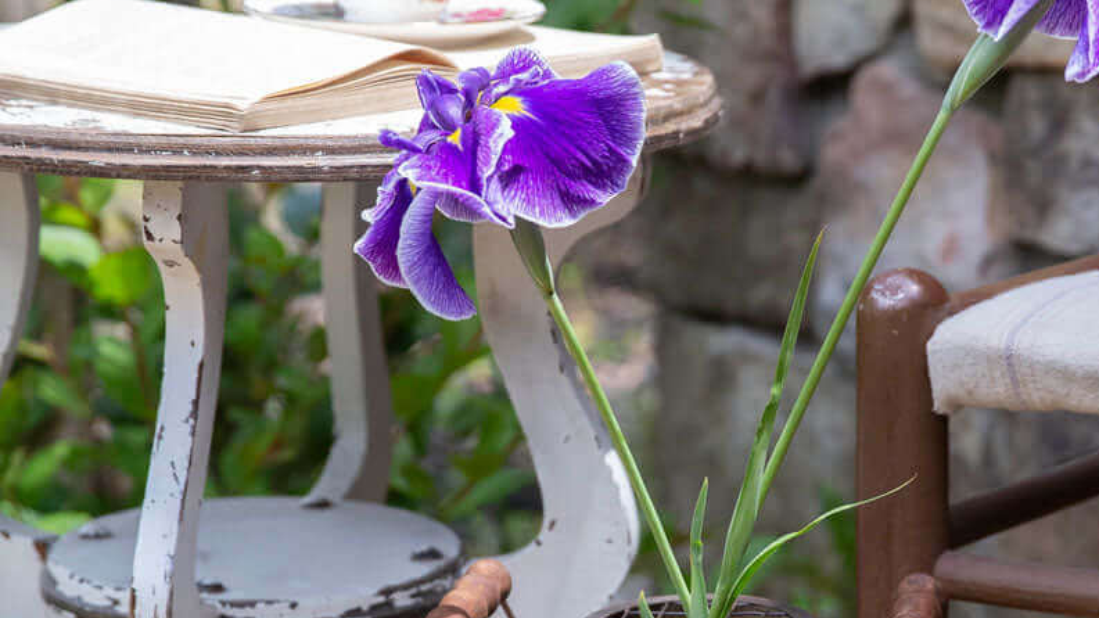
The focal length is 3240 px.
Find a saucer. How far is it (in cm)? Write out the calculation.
Pixel: (438, 35)
Opposite edges: (241, 4), (541, 18)
Span in pixels = sqrt((541 - 241)**2 + (18 - 4)**2) = 300 px
Real span ~ 15.9 cm
Distance = focal length * real span / span in pixels = 3240 * 15.9 / 300 = 171.7 cm
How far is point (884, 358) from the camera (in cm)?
158.2
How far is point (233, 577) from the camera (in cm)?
170.2
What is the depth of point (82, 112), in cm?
154.4
